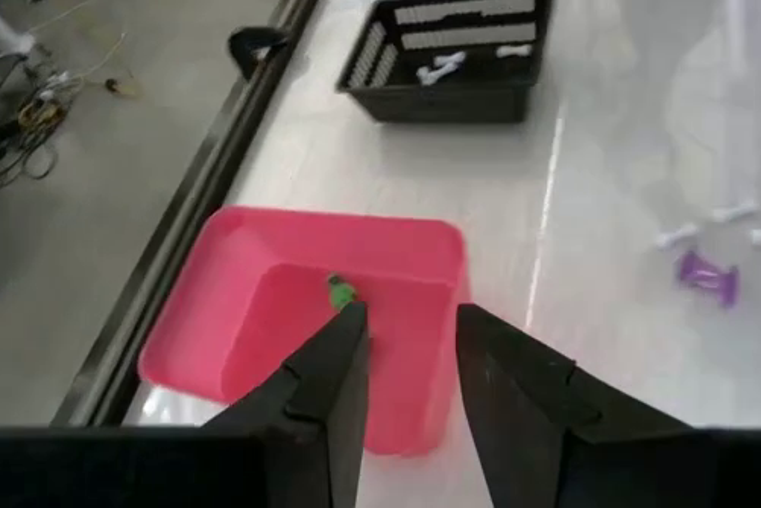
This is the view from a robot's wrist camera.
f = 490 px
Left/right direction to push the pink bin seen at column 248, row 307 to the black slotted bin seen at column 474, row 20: right.
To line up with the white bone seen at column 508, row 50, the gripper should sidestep right.
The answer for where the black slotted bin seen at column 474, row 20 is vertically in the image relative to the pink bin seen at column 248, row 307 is up.
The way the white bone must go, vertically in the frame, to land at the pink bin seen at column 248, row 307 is down.
